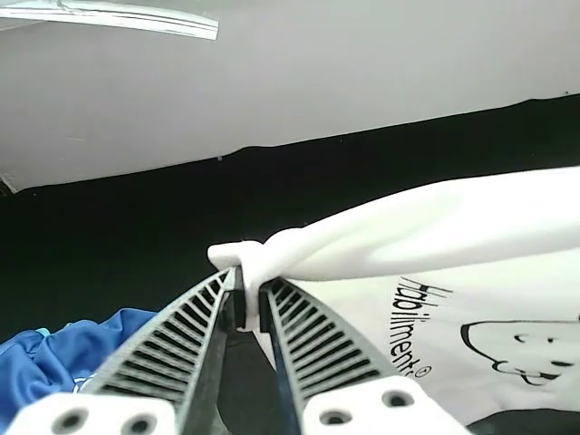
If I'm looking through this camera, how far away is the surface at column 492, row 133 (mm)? It's roughly 640 millimeters from the lens.
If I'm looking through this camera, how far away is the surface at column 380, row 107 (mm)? It's roughly 647 millimeters from the lens.
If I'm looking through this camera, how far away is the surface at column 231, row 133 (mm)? It's roughly 672 millimeters from the lens.
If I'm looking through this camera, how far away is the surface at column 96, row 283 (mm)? It's roughly 569 millimeters from the lens.
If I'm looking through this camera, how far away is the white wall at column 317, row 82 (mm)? It's roughly 606 millimeters from the lens.
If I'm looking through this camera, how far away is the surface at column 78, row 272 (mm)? It's roughly 590 millimeters from the lens.
